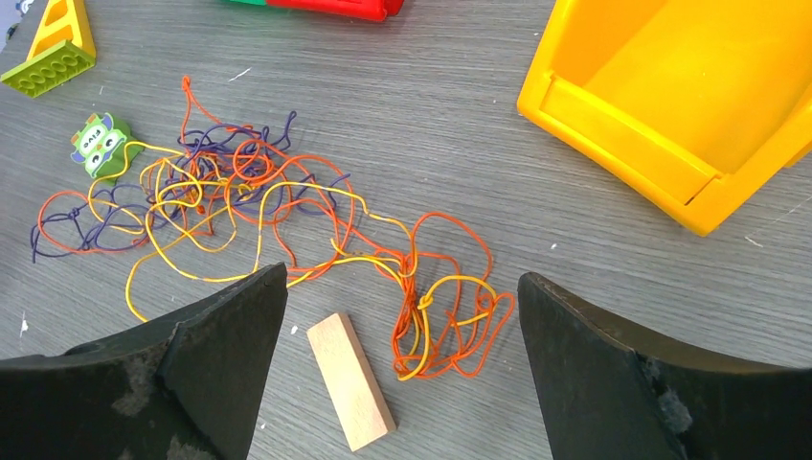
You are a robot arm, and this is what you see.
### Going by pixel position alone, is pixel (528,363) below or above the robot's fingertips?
below

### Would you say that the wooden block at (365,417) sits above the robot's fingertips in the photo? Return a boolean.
false

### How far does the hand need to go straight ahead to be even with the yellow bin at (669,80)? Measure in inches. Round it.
6

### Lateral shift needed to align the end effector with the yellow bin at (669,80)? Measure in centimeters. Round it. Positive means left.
-16

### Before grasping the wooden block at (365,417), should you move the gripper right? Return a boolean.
false

